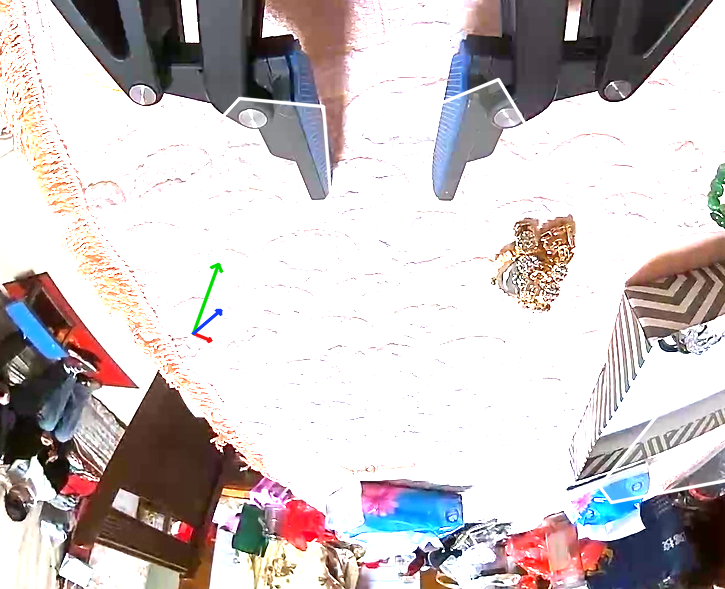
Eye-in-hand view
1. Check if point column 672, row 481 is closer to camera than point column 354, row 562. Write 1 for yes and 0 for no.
1
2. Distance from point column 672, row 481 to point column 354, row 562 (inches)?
96.4
